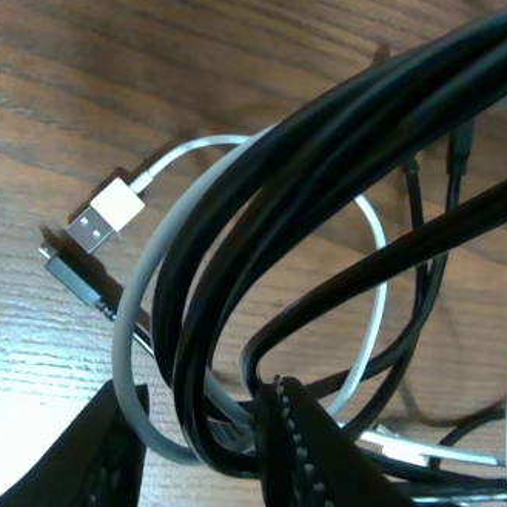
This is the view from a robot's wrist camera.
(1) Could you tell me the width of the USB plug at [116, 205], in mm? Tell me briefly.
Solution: To fit around the USB plug at [116, 205], the fingers should spread 14 millimeters.
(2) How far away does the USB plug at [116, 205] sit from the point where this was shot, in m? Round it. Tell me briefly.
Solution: In this image, the depth of the USB plug at [116, 205] is roughly 0.18 meters.
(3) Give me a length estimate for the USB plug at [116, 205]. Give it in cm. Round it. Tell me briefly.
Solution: The estimate for the length of the USB plug at [116, 205] is 3 centimeters.
